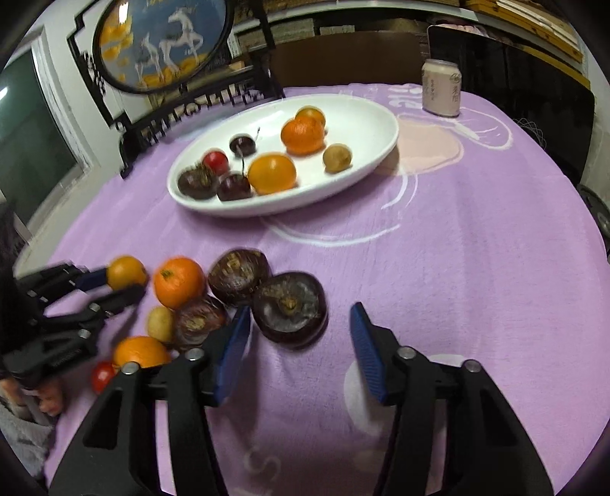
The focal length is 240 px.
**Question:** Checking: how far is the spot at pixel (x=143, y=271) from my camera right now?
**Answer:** about 172 mm

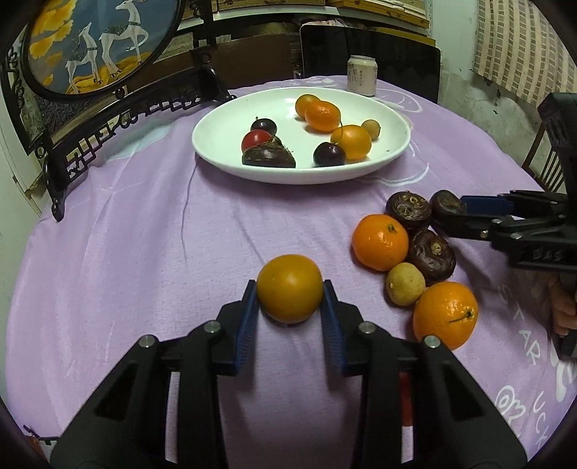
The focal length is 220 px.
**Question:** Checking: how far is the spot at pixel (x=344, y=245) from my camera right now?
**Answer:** about 152 mm

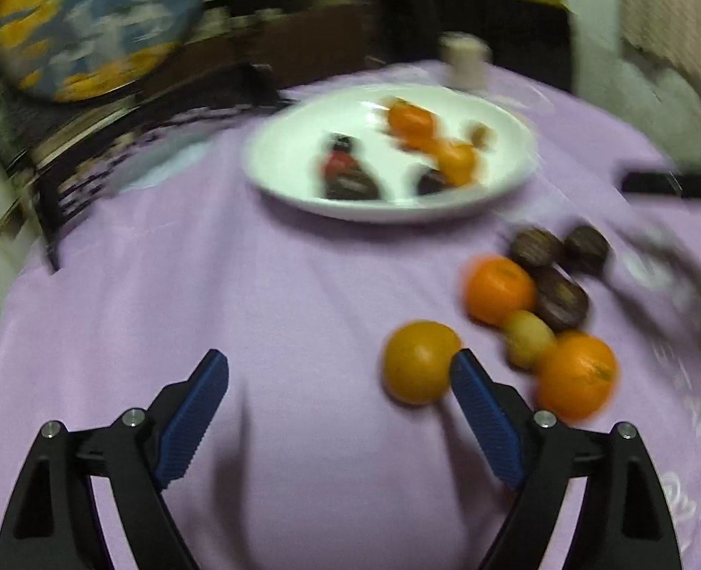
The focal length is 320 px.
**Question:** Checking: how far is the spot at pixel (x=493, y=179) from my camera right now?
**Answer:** about 229 mm

